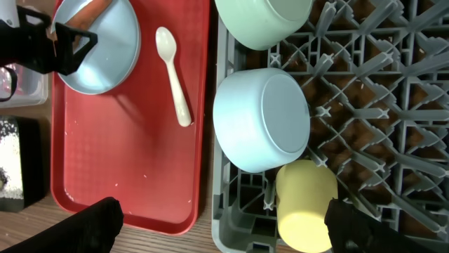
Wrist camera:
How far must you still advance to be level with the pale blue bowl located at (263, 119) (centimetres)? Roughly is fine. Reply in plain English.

Ignoring sideways offset, the pale blue bowl located at (263, 119) is ahead of the fingertips along the tool axis by 11 cm.

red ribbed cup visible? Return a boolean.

false

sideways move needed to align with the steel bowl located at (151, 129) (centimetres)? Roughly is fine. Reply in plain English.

I'd need a view that shows the steel bowl, and this one doesn't.

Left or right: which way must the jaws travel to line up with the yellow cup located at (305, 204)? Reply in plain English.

The yellow cup located at (305, 204) lies to the gripper's right.

